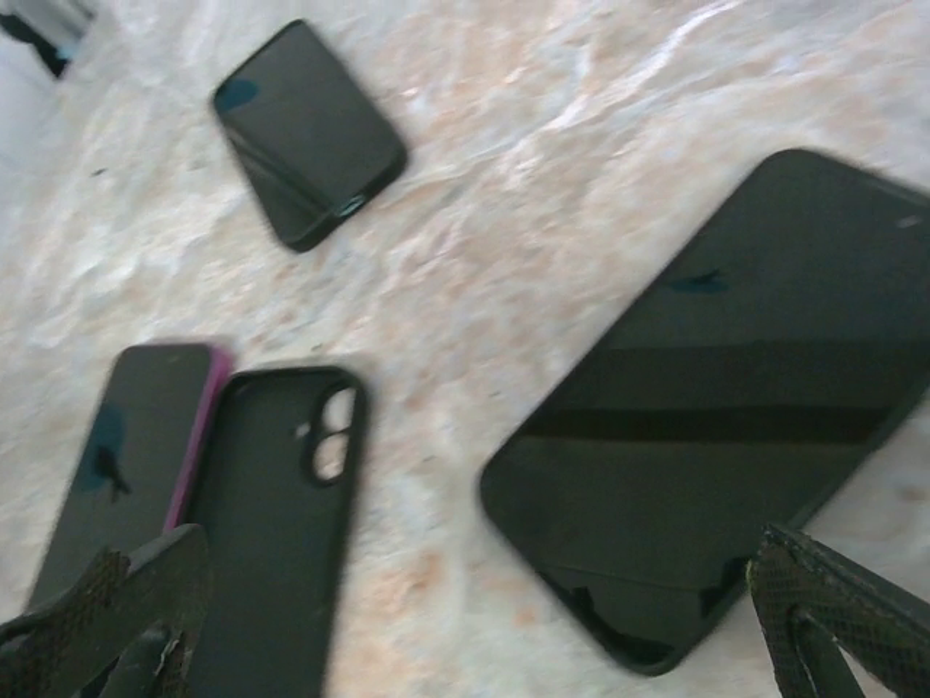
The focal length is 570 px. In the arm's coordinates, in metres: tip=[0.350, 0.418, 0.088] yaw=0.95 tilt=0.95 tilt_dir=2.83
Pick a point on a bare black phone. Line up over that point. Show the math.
Bare black phone: pixel (712, 407)
Spot straight below the gripper: (583, 577)
Error right in the picture ≈ 0.039 m
Error up in the picture ≈ 0.043 m
Picture right, in the arm's axes = (cos(yaw), sin(yaw)) = (cos(0.95), sin(0.95)) = (0.582, 0.813)
Picture up, in the arm's axes = (-sin(yaw), cos(yaw)) = (-0.813, 0.582)
Move = error right × picture right + error up × picture up = 0.039 × (0.582, 0.813) + 0.043 × (-0.813, 0.582) = (-0.012, 0.057) m
Goal = tip + move = (0.350, 0.418) + (-0.012, 0.057) = (0.338, 0.475) m
Length of the move = √((-0.012)² + 0.057²) = 0.058 m
Lined up before the move (within 0.02 m)? 0.058 ≥ 0.02, so no
